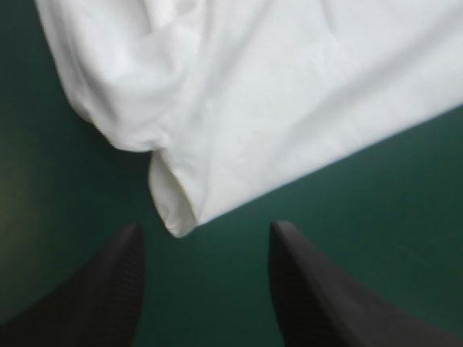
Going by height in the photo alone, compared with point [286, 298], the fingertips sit higher.
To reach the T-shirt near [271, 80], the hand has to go right.
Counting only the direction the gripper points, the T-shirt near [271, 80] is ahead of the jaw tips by 12 centimetres.
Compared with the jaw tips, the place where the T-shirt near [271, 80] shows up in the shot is higher.
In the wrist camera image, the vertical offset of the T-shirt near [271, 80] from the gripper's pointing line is 3 centimetres up.
